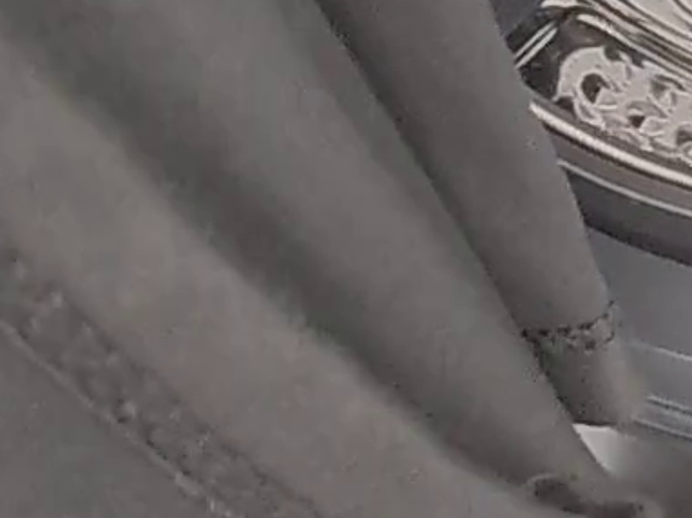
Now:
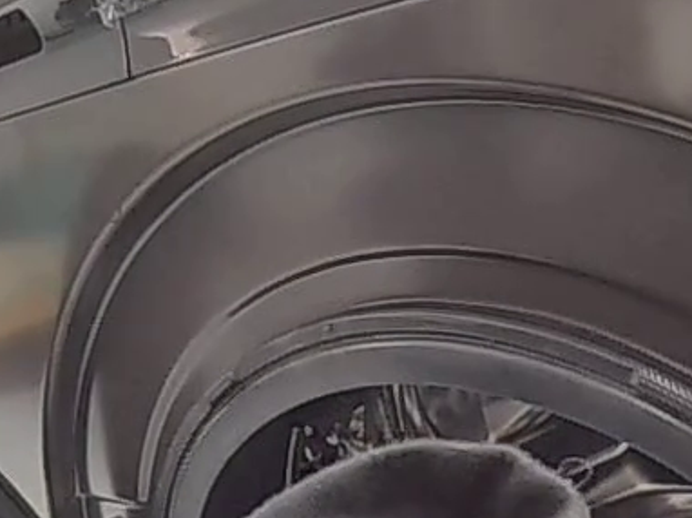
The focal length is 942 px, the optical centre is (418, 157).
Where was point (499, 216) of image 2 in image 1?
out of view
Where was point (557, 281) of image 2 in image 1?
out of view
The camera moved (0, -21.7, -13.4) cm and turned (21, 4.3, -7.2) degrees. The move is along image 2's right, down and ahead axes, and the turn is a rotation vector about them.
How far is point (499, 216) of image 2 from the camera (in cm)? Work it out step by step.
Match in image 1: out of view, so can't triangulate
Depth ≈ 25.1 cm
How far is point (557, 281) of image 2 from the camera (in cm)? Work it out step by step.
Match in image 1: out of view, so can't triangulate
Depth ≈ 24.8 cm
